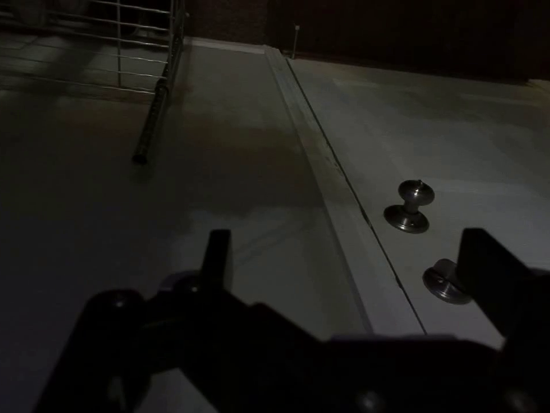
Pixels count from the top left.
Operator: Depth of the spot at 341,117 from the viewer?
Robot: approx. 0.968 m
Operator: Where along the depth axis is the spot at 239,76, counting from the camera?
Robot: approx. 1.105 m
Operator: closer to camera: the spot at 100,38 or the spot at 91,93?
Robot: the spot at 91,93
